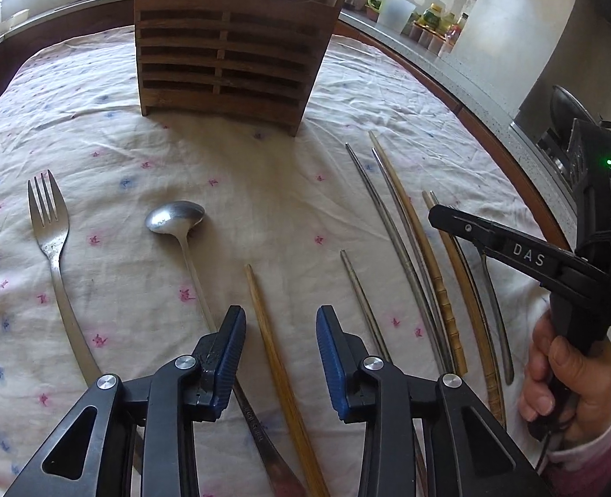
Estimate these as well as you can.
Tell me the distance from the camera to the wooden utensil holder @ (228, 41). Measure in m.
0.142 m
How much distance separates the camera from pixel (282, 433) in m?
0.101 m
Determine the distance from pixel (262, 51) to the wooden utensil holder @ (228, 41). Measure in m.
0.026 m
